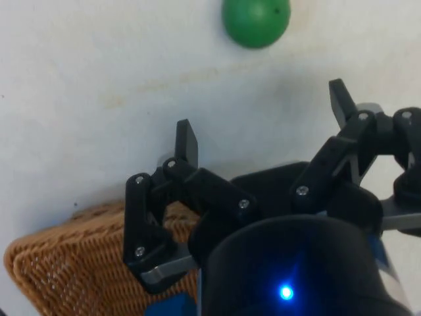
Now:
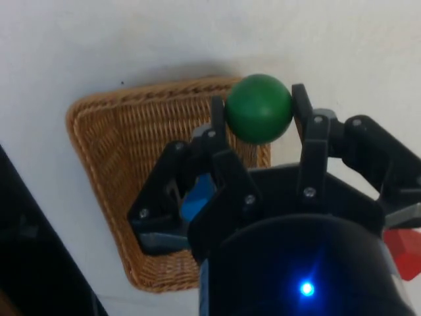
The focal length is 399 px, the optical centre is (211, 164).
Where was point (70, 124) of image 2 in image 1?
[10, 268]
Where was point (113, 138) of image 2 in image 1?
[72, 266]
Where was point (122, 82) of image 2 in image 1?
[75, 204]
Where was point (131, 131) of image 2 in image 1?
[93, 255]
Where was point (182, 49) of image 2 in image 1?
[133, 165]
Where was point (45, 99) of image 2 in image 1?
[1, 228]
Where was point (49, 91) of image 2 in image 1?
[2, 219]
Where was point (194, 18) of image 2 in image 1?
[139, 134]
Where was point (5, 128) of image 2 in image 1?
out of view
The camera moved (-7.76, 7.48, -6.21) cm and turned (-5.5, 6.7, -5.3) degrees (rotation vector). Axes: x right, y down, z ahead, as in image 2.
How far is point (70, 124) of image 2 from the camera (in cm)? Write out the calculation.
Match in image 1: (10, 268)
Lens distortion: small
Corrected for the turn = (10, 268) rotated by (5.5, -6.7, 5.3) degrees = (-56, 212)
Disparity in x = -56 - 70 = -126 px
Pixels from centre = -56 - 211 = -267 px
Depth = (focal length · move right - pixels from centre · move ahead) / disparity = (399 · (-7.76) - (-267) · (-6.21)) / (-126) = (-3096.24 - 1658.07) / (-126) = -4754.31 / (-126) = 37.7 cm
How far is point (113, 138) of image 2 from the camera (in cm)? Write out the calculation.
Match in image 1: (72, 266)
Lens distortion: small
Corrected for the turn = (72, 266) rotated by (5.5, -6.7, 5.3) degrees = (13, 214)
Disparity in x = 13 - 113 = -100 px
Pixels from centre = 13 - 211 = -198 px
Depth = (focal length · move right - pixels from centre · move ahead) / disparity = (399 · (-7.76) - (-198) · (-6.21)) / (-100) = (-3096.24 - 1229.58) / (-100) = -4325.82 / (-100) = 43.3 cm
